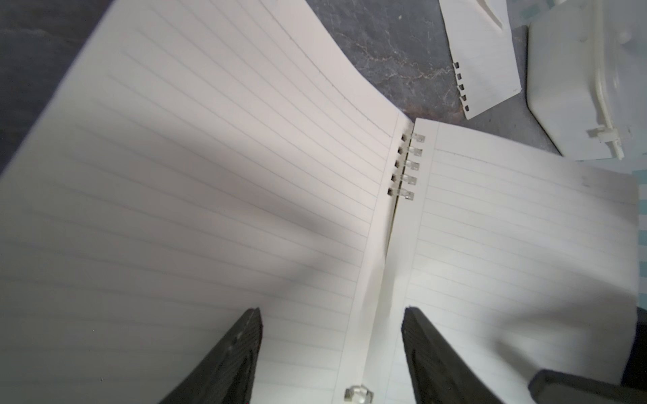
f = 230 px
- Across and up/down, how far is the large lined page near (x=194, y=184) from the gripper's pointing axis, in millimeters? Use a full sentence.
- To line the gripper up with the large lined page near (x=194, y=184) in its own frame, it should move 51 mm to the left and 52 mm up.
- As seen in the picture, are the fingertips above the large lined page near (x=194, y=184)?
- No.
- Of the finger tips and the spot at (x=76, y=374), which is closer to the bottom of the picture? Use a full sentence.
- The spot at (x=76, y=374) is nearer the bottom of the picture than the finger tips.
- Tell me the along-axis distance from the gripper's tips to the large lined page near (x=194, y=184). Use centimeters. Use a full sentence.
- To be level with the large lined page near (x=194, y=184), the gripper must still advance 1.8 cm.
